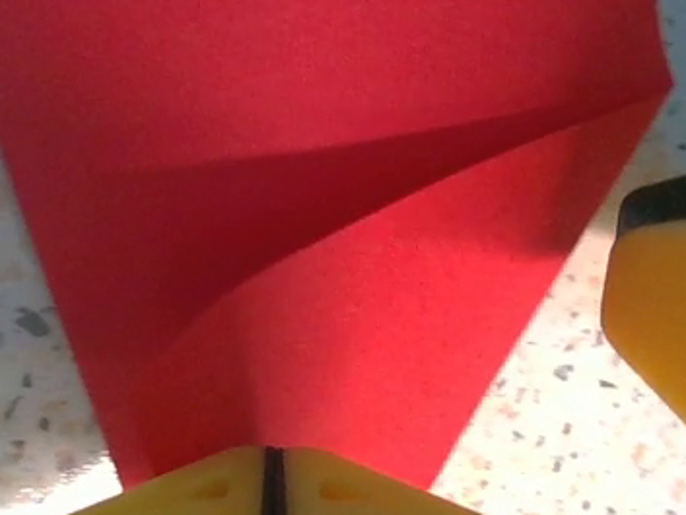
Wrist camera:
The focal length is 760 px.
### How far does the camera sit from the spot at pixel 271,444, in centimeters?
About 12.1 cm from the camera.

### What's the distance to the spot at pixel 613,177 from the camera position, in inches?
Somewhere near 5.7 in.

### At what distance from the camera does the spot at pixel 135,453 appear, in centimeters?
Depth: 11.0 cm.

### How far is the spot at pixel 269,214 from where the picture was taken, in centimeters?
11.3 cm.

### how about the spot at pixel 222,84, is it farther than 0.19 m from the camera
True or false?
false

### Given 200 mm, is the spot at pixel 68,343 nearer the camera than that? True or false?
true

